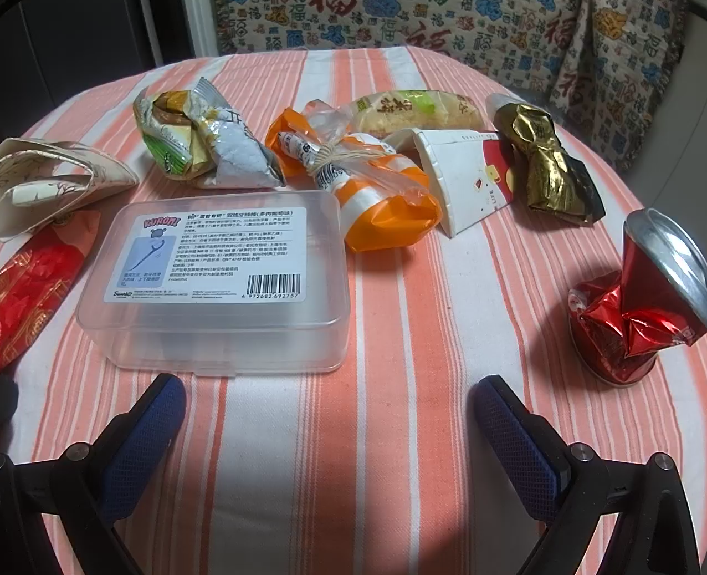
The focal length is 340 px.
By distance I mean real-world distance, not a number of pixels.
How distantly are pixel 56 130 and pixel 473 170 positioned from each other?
389 millimetres

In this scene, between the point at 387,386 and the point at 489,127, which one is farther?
the point at 489,127

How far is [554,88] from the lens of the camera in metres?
0.700

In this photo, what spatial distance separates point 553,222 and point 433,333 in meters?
0.103

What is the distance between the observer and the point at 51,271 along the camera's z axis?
0.112 metres

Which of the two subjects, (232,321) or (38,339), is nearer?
(232,321)

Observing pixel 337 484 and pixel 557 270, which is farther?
pixel 557 270

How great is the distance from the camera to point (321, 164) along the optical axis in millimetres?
141

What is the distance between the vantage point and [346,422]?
0.106 meters

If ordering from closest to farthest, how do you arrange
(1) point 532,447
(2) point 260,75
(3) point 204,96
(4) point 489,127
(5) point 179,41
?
(1) point 532,447
(3) point 204,96
(4) point 489,127
(2) point 260,75
(5) point 179,41

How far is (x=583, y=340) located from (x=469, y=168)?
9.5 centimetres

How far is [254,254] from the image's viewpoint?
0.102 metres

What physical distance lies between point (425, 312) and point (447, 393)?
0.109ft

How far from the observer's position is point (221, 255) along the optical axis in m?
0.101

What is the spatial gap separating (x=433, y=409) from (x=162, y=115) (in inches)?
7.06

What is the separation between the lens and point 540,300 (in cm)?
13.6

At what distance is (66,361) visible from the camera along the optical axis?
0.349 ft

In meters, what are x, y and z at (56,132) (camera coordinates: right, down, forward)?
(-0.304, -0.161, 0.224)

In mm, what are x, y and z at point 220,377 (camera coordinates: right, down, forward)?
(-46, 32, 112)

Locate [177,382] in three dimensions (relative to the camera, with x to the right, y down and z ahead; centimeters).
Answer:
(-5.9, 3.2, 10.1)

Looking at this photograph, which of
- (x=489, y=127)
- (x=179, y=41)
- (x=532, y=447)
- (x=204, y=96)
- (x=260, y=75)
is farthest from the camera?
(x=179, y=41)

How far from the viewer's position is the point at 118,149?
0.648 ft

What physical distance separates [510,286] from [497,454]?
0.246 feet
